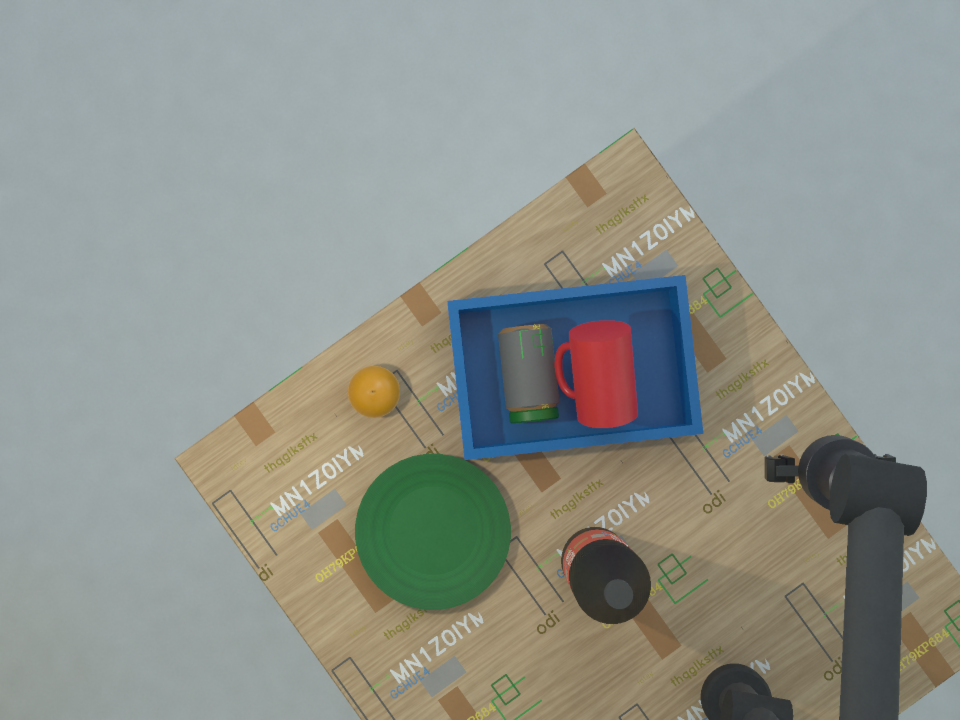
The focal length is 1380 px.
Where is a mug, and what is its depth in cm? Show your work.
Position in the image: (600, 373)
Endpoints: (590, 322), (599, 427)
Size in the image = sqrt((599 - 590)^2 + (427 - 322)^2) = 105 px
Physical size: about 12.9 cm
Depth = focal length * physical size / size in the image = 1380 * 12.9 / 105 = 169.5 cm
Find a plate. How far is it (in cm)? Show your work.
Position in the image: (432, 531)
Endpoints: (355, 532), (510, 532)
Size in the image = 510 - 355 = 155 px
Physical size: about 19.9 cm
Depth = focal length * physical size / size in the image = 1380 * 19.9 / 155 = 177.2 cm
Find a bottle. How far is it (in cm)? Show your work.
Position in the image: (605, 575)
Endpoints: (578, 601), (630, 549)
Size in the image = sqrt((630 - 578)^2 + (601 - 549)^2) = 74 px
Physical size: about 8.3 cm
Depth = focal length * physical size / size in the image = 1380 * 8.3 / 74 = 154.8 cm
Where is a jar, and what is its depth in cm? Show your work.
Position in the image: (529, 373)
Endpoints: (524, 326), (534, 420)
Size in the image = sqrt((534 - 524)^2 + (420 - 326)^2) = 95 px
Physical size: about 11.8 cm
Depth = focal length * physical size / size in the image = 1380 * 11.8 / 95 = 171.4 cm
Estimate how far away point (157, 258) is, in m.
2.585
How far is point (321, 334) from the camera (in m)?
2.581
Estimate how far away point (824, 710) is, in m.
1.787
